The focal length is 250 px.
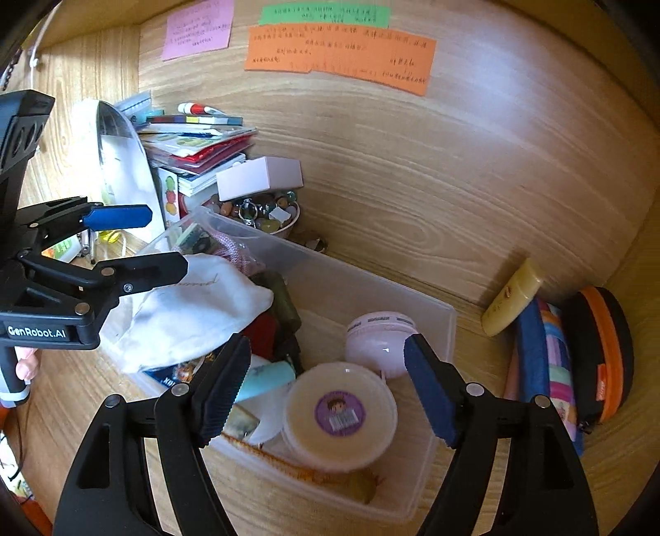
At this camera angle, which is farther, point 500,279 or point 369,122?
point 500,279

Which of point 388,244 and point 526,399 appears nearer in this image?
point 526,399

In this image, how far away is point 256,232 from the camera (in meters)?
0.219

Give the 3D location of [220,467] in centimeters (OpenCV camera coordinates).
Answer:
(-8.0, 14.6, 14.0)

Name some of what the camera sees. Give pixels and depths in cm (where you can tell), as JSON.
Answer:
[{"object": "white drawstring pouch", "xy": [185, 313], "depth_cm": 13.2}, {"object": "pink round case", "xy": [377, 342], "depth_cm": 17.4}, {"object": "purple label", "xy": [340, 412], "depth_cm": 13.0}, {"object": "clear plastic bin", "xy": [437, 330]}, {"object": "yellow tube", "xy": [511, 296], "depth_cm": 22.6}, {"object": "black-orange case", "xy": [606, 354]}]

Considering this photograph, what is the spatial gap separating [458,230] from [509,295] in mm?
95

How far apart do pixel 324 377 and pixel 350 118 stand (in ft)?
0.796

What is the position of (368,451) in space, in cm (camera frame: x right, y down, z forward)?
(2.3, 9.5, 11.2)

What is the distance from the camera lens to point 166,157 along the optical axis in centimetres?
20.6

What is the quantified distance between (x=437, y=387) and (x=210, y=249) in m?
0.196

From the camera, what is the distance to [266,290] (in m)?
0.158

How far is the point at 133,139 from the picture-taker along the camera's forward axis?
0.582ft

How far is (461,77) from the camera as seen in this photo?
0.159 metres

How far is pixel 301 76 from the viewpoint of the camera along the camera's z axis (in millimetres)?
215

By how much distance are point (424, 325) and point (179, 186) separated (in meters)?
0.285

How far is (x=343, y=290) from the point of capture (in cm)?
22.1

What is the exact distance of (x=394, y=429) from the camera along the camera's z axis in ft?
0.398

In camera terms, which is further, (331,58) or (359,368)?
(331,58)
